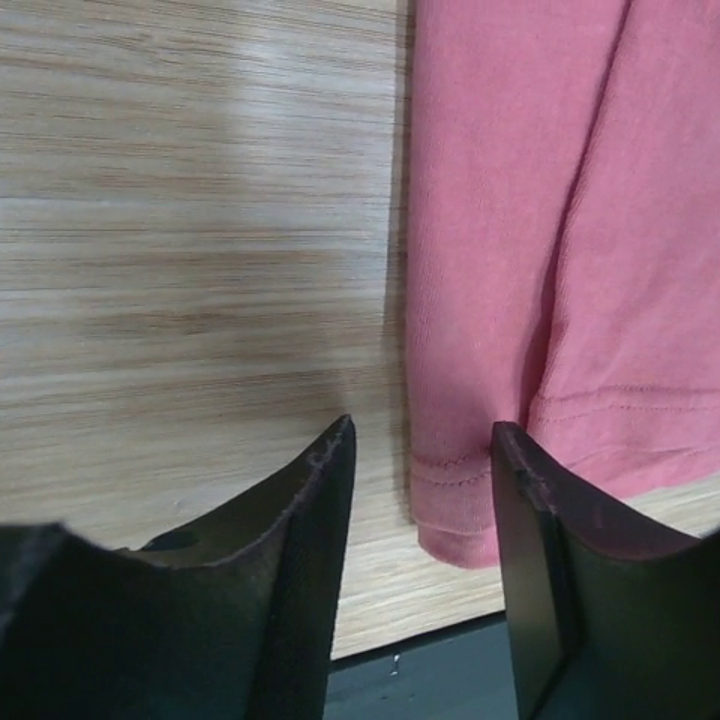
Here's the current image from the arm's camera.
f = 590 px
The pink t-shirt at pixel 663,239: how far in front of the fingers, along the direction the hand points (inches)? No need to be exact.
Estimated 2 in.
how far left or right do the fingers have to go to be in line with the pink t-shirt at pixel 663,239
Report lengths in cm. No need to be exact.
About 7 cm to the right.
